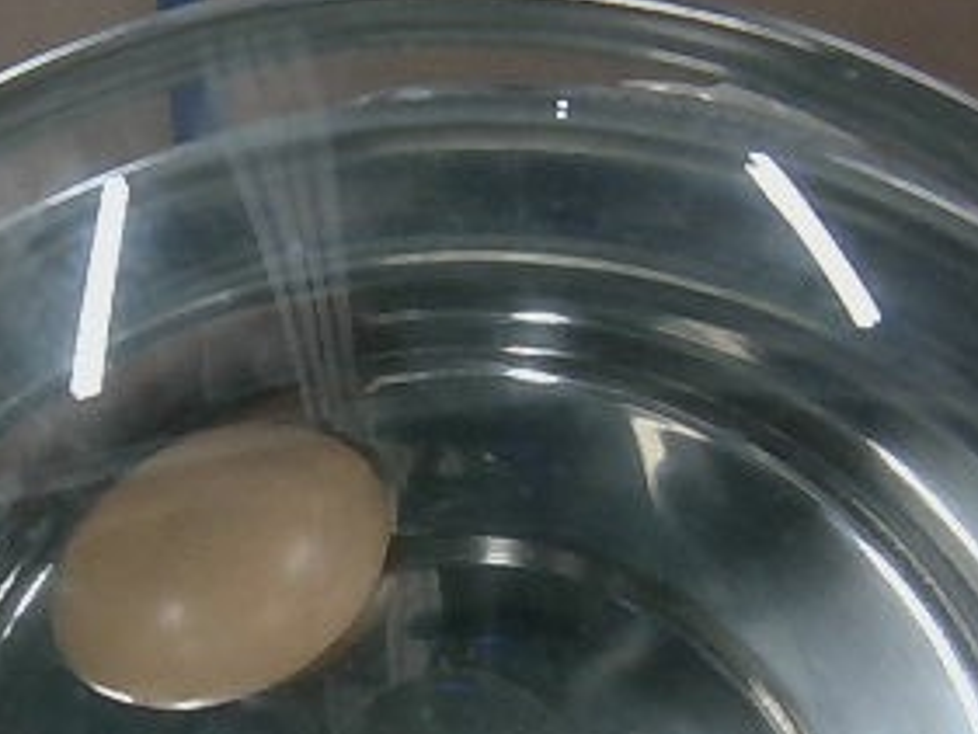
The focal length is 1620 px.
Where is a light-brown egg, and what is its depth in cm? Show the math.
Pixel: (224, 565)
Opposite edges: (99, 689), (346, 443)
Apparent size = √((346 - 99)² + (689 - 443)²) = 349 px
Real size ≈ 5.3 cm
Depth = focal length × real size / apparent size = 1620 × 5.3 / 349 = 24.6 cm
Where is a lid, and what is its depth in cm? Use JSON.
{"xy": [610, 426], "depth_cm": 22.7}
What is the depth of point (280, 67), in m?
0.19
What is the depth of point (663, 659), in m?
0.24
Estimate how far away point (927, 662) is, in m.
0.22
